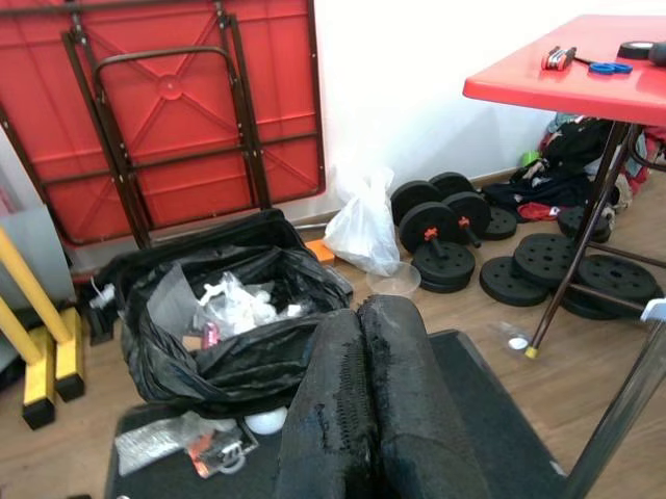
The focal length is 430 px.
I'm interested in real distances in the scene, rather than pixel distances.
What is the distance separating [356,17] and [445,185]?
24.67 inches

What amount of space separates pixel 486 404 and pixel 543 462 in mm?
160

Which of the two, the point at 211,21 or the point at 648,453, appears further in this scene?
the point at 211,21

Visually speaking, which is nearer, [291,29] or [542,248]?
[291,29]

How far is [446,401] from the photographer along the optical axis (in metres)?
0.067

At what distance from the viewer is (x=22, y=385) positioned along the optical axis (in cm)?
111.4

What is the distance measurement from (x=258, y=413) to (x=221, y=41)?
933 millimetres

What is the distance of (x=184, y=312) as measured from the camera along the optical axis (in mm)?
1016

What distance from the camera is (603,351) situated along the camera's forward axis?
1120 mm

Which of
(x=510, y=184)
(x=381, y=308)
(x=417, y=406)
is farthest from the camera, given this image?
(x=510, y=184)

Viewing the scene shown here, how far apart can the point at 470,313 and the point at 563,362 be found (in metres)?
0.266

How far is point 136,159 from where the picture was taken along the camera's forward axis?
3.897 feet

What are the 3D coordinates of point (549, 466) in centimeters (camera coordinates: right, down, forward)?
(44.6, 45.8, 88.6)

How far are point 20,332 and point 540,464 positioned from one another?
4.084ft

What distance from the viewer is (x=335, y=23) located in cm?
122.0

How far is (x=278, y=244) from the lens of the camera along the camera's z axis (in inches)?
45.03

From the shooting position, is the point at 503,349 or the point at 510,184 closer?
the point at 503,349

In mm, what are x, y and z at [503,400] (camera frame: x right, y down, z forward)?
(397, 365, 1011)

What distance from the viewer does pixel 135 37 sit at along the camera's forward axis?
3.415 feet

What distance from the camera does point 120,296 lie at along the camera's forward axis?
98.5 cm

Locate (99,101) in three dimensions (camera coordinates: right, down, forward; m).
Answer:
(-0.596, -0.369, 1.063)

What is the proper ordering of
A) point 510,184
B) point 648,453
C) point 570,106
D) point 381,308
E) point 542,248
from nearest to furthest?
point 381,308, point 570,106, point 648,453, point 542,248, point 510,184

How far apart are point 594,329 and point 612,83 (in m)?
0.736
